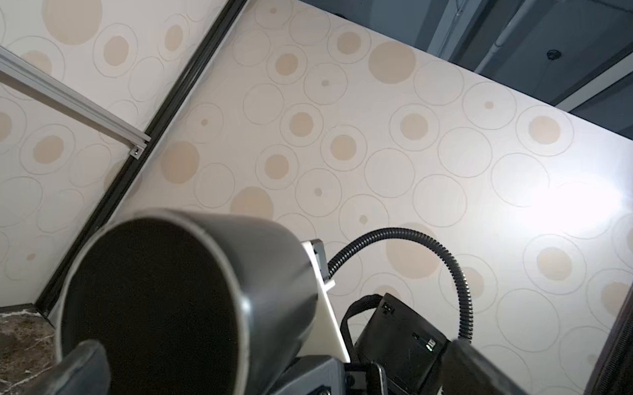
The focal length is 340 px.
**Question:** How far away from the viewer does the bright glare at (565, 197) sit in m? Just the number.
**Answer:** 0.731

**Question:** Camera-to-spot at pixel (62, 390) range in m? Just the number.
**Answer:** 0.071

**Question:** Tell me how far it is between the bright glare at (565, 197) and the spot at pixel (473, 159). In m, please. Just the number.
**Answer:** 0.173

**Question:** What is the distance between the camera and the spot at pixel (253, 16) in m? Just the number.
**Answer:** 0.844

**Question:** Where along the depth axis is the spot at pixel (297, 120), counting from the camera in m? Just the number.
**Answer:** 0.790

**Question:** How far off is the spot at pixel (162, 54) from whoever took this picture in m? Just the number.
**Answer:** 0.714

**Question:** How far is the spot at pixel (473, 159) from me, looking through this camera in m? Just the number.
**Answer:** 0.752

